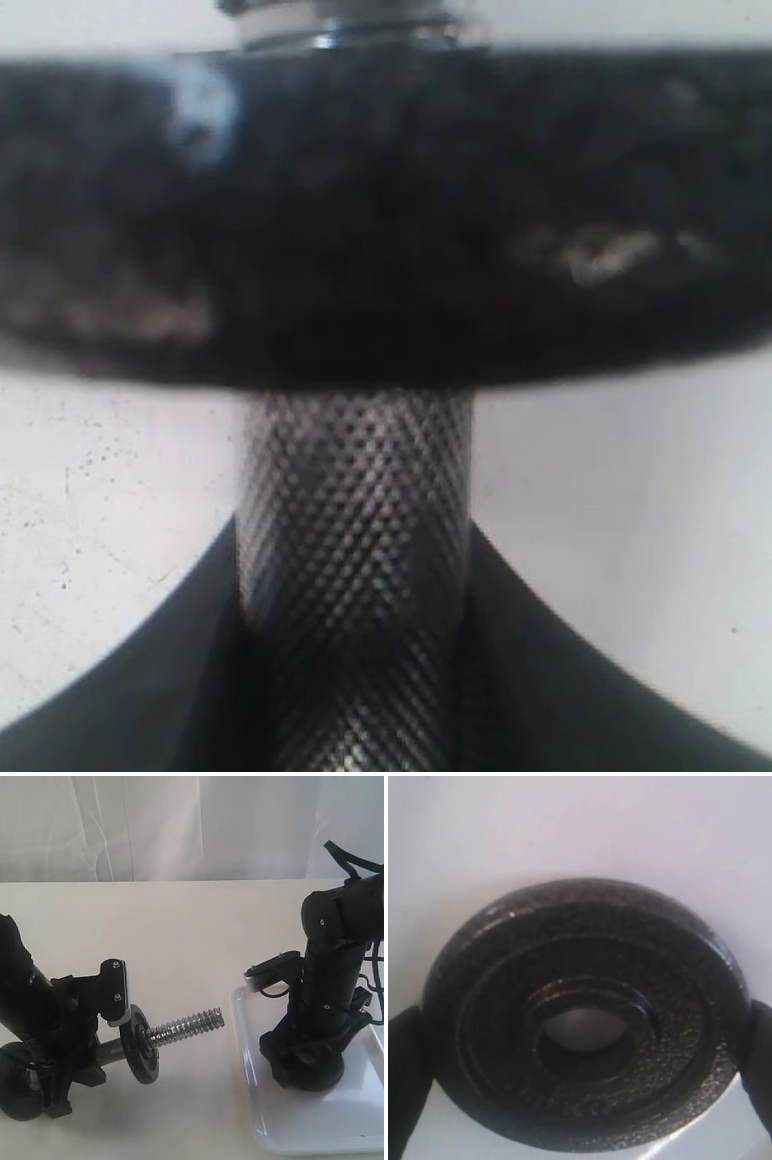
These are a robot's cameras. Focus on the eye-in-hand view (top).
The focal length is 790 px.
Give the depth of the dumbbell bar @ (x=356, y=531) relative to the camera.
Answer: 0.083 m
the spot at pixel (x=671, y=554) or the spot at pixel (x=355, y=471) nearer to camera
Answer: The spot at pixel (x=355, y=471)
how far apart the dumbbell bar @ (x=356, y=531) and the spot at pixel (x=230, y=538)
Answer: 0.025 m
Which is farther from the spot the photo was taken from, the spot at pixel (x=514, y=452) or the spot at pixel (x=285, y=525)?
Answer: The spot at pixel (x=514, y=452)
